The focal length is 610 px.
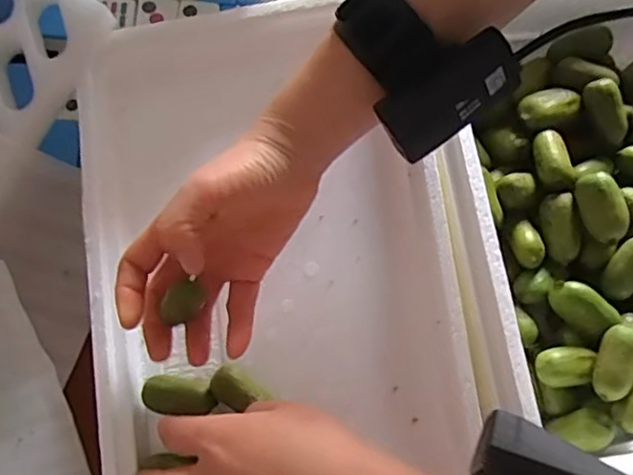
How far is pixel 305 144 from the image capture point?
337mm

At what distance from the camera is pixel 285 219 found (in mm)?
361

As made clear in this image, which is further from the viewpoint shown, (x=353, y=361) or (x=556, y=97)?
(x=556, y=97)

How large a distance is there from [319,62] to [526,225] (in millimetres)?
189

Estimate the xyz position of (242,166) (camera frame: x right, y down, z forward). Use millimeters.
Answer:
(-38, -37, 318)

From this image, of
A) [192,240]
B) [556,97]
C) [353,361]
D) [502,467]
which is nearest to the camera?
[502,467]

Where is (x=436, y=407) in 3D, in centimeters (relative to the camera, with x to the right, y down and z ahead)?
(7.6, 10.8, 38.5)

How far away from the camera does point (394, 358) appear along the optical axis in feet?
1.297

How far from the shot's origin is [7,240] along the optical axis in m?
0.409

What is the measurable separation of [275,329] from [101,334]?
11.2 cm

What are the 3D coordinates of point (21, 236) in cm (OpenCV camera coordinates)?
(-20.4, -0.1, 41.5)

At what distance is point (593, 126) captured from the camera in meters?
0.453

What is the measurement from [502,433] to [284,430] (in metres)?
0.101

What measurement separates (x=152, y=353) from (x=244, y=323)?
5.7cm

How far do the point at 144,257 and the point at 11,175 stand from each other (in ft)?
0.371

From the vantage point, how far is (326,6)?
424 millimetres

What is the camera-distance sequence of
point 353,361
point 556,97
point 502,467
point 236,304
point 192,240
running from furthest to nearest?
point 556,97, point 353,361, point 236,304, point 192,240, point 502,467

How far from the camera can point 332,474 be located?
267mm

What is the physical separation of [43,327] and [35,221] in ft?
0.248

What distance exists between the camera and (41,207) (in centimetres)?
42.0

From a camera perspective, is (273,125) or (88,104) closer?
(273,125)

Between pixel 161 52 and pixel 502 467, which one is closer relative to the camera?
pixel 502 467

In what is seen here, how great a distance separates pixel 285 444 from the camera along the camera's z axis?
0.938ft
